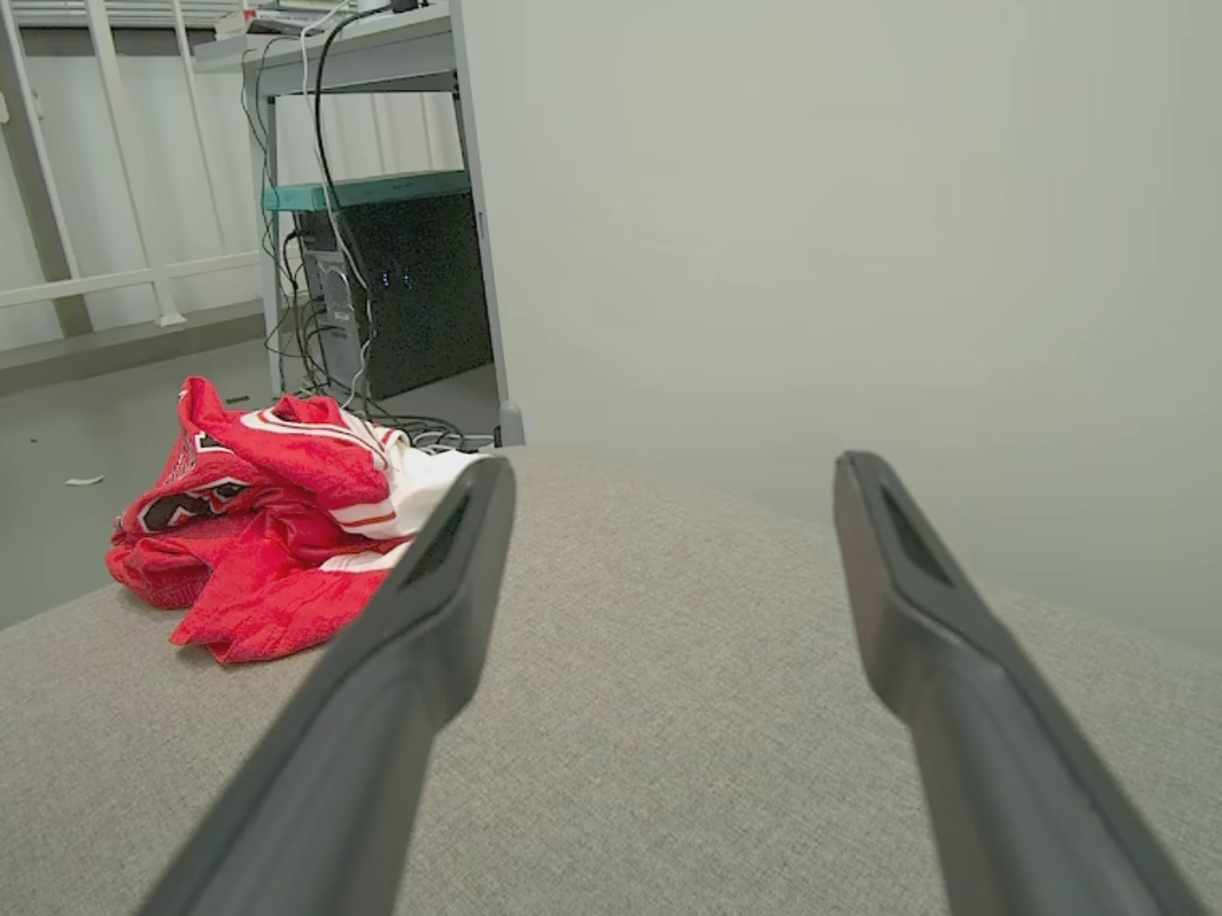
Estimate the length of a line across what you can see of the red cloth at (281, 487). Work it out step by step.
Physical size ≈ 15.4 cm
Endpoints: (203, 643), (326, 400)
Size in the image = sqrt((326 - 203)^2 + (643 - 400)^2) = 272 px
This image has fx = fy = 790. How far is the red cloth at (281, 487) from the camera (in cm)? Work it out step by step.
Distance = focal length * physical size / size in the image = 790 * 15.4 / 272 = 44.7 cm
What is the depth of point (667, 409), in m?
0.94
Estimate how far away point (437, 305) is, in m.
1.91
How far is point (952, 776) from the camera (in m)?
0.07
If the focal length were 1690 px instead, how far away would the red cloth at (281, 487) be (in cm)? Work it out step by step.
Distance = focal length * physical size / size in the image = 1690 * 15.4 / 272 = 95.7 cm
